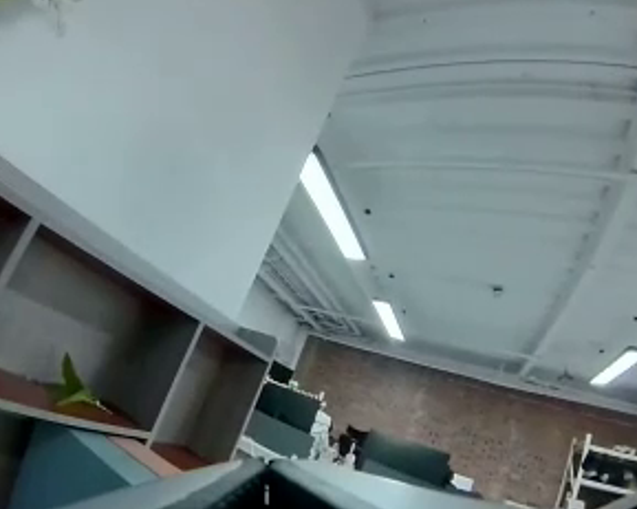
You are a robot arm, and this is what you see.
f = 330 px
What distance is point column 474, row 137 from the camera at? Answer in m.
Approximately 1.9 metres.
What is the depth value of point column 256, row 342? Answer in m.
It's 0.7 metres away.
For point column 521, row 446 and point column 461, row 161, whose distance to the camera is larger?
Point column 521, row 446 is deeper.
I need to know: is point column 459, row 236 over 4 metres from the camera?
no
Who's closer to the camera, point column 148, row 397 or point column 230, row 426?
Point column 148, row 397, I think.
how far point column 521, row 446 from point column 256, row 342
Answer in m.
4.9 metres or so.
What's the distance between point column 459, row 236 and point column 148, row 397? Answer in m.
It comes to 2.7 metres.
